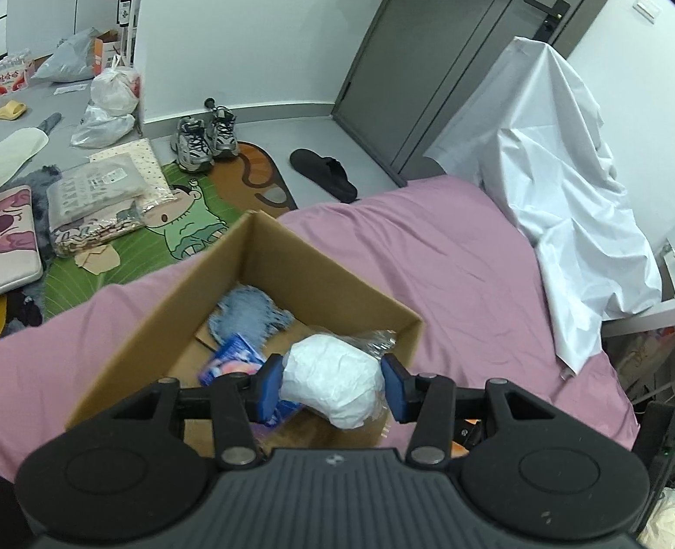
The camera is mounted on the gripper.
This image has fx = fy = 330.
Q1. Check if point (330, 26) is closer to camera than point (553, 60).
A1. no

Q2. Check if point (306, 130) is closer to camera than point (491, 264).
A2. no

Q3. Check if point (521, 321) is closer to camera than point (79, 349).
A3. no

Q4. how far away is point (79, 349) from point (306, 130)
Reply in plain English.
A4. Roughly 1331 millimeters.

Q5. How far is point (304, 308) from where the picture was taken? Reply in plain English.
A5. Approximately 273 millimeters.

